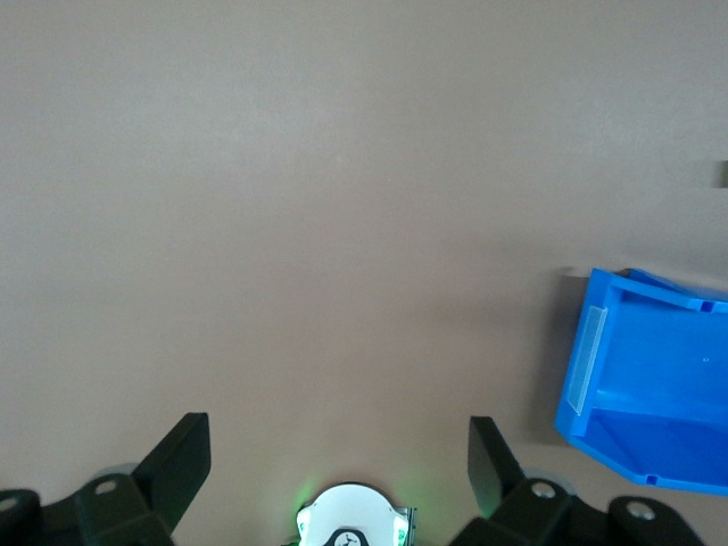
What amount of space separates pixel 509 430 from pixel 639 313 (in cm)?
25.8

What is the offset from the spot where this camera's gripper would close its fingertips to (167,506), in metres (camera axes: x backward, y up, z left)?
(0.043, -0.001, 0.045)

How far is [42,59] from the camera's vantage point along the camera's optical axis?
1.973 feet

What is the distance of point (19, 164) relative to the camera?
63.7 centimetres

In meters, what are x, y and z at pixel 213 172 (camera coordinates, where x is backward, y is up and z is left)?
(-0.621, 0.149, 0.218)

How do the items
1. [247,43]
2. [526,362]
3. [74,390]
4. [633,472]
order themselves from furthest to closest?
1. [74,390]
2. [526,362]
3. [247,43]
4. [633,472]

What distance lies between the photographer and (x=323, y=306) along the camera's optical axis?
2.153 ft

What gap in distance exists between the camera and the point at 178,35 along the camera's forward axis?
582 millimetres

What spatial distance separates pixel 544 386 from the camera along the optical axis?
0.663 m

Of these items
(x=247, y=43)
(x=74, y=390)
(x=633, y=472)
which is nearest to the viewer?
(x=633, y=472)

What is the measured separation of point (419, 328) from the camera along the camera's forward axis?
654mm

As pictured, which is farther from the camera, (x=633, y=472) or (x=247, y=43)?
(x=247, y=43)

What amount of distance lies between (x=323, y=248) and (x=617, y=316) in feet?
1.405

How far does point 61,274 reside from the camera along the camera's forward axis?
671mm

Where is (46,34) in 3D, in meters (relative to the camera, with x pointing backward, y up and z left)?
(-0.594, 0.329, 0.435)

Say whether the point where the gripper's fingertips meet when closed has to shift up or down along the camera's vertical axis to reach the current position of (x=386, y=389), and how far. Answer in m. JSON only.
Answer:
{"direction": "down", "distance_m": 0.110}

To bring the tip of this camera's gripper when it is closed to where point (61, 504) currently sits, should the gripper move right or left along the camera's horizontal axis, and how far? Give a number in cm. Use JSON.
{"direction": "left", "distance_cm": 6.4}

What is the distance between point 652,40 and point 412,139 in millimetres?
321

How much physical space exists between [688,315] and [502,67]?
16.95 inches

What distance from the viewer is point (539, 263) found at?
24.45 inches

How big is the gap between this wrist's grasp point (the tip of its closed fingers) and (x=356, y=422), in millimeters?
559

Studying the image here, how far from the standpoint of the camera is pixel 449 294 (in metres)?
0.640

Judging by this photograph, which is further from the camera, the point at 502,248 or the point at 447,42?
the point at 502,248

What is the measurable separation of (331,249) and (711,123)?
52.9 cm

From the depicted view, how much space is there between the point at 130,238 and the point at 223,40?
0.311 meters

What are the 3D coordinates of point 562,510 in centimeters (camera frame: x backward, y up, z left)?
(-9.8, -5.2, -4.4)

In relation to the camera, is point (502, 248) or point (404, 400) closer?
point (502, 248)
